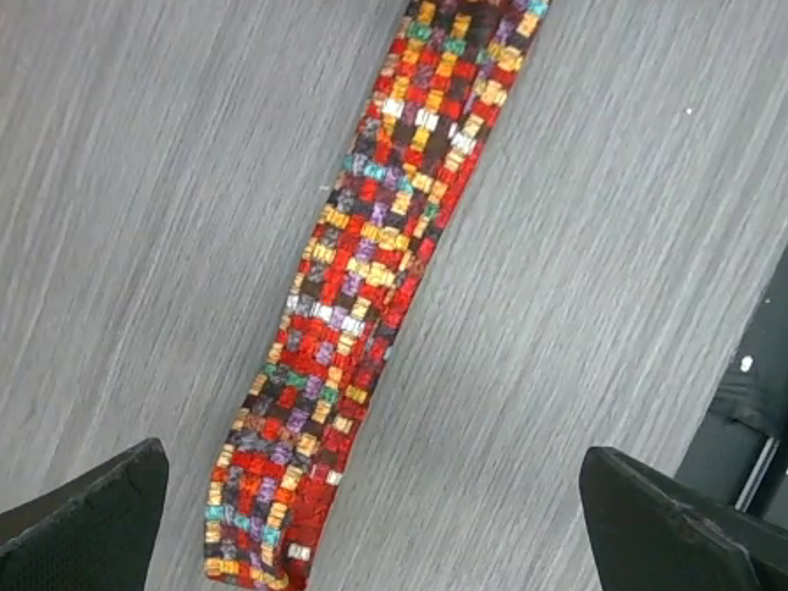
remaining gripper advance to the necktie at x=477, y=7: 18.7 centimetres
the necktie lateral displacement from the jaws: right 3.5 centimetres
